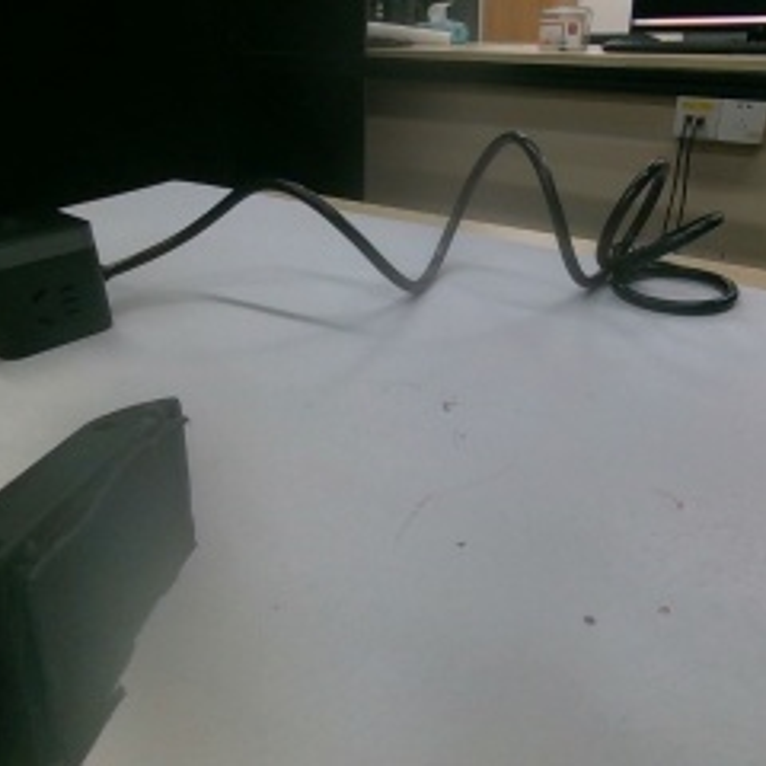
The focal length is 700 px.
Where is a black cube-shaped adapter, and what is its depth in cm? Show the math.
Pixel: (17, 260)
Endpoints: (6, 220), (46, 348)
Apparent span = √((46 - 6)² + (348 - 220)²) = 134 px
Physical span ≈ 6.4 cm
Distance = focal length · physical span / apparent span = 700 · 6.4 / 134 = 33.4 cm
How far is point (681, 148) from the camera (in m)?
1.458
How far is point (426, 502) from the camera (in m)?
0.240
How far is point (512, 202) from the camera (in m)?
1.723
